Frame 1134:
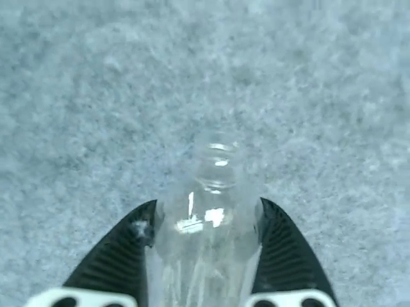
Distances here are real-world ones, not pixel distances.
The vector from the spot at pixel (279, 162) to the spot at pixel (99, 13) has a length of 8.6 cm.
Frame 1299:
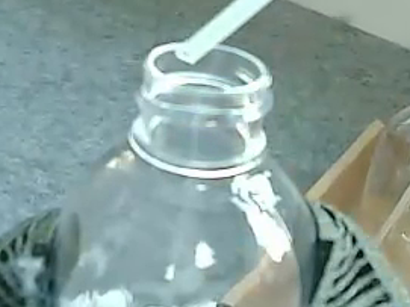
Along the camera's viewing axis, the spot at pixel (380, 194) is 28.6 cm out.
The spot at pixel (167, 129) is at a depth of 10.0 cm.
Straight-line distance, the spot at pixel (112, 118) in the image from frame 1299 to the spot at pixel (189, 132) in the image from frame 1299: 28.8 cm.
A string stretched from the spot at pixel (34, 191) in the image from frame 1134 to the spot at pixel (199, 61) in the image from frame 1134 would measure 9.3 cm.
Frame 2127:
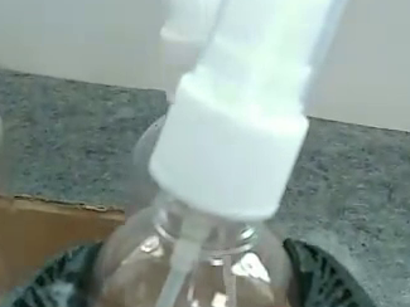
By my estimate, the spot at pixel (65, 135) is 30.0 cm from the camera.
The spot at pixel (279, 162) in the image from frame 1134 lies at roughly 11.9 cm from the camera.
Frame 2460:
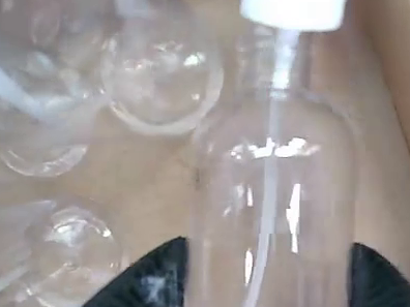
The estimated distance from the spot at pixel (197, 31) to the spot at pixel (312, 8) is 5.0 cm.
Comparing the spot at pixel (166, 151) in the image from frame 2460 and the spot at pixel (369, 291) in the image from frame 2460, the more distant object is the spot at pixel (166, 151) in the image from frame 2460.
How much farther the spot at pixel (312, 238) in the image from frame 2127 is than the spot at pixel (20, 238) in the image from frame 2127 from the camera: 4.9 cm.
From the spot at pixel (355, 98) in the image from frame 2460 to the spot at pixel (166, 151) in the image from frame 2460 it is 6.1 cm.
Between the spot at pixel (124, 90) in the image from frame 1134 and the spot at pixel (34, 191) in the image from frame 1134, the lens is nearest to the spot at pixel (124, 90) in the image from frame 1134.
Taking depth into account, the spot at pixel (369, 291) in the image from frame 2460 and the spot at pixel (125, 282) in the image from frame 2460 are 5.5 cm apart.
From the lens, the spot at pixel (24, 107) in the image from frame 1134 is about 11.3 cm away.
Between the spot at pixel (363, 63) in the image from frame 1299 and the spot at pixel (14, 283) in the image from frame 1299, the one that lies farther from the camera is the spot at pixel (363, 63) in the image from frame 1299.
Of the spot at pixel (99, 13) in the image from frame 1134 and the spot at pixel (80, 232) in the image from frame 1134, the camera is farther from the spot at pixel (80, 232) in the image from frame 1134.
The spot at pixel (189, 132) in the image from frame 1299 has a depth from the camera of 9.9 cm.
